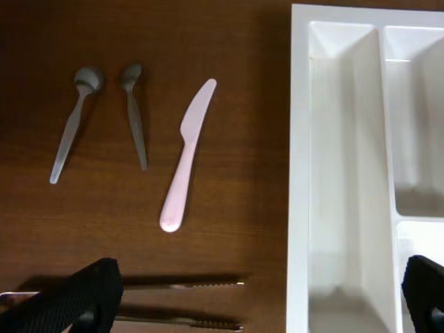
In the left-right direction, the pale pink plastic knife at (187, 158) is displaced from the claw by 8.0 centimetres left.
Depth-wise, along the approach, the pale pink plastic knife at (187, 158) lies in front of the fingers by 21.8 centimetres.
